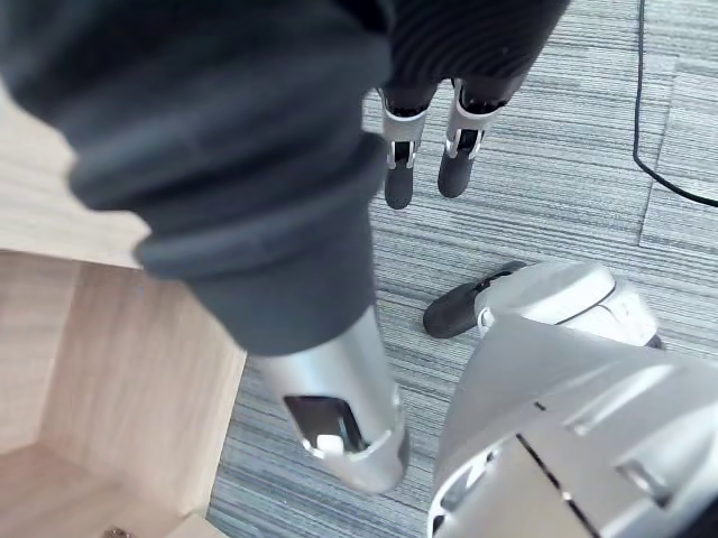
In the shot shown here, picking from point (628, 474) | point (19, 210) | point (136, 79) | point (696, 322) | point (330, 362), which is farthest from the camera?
point (696, 322)

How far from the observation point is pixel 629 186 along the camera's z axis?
1.745 feet

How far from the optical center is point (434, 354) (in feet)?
1.90

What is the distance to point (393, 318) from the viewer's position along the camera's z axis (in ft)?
1.97

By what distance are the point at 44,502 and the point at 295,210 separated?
75.1 centimetres

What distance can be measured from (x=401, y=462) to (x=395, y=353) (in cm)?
51.9

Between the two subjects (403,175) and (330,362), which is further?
(403,175)

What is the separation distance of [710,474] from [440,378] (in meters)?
0.51

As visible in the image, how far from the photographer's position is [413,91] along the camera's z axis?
0.12m

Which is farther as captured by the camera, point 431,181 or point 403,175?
point 431,181

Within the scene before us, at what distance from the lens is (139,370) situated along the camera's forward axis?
615mm

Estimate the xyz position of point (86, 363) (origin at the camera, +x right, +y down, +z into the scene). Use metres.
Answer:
(-0.494, 0.155, 0.641)

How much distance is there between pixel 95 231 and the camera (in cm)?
29.8

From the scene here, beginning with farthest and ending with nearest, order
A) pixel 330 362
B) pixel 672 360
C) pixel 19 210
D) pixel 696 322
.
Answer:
pixel 696 322 → pixel 19 210 → pixel 672 360 → pixel 330 362

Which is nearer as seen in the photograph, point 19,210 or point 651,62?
point 19,210

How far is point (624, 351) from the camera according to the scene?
14.5 centimetres

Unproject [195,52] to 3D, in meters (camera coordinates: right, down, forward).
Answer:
(-0.016, -0.024, 0.036)

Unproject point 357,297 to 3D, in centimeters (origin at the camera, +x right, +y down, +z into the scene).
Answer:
(0.1, 0.3, 5.9)

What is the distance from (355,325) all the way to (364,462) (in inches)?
1.42

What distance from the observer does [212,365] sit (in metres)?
0.59

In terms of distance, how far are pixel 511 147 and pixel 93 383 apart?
0.86m

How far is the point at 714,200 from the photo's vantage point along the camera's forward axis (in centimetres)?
50.2

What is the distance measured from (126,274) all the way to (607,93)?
892 millimetres
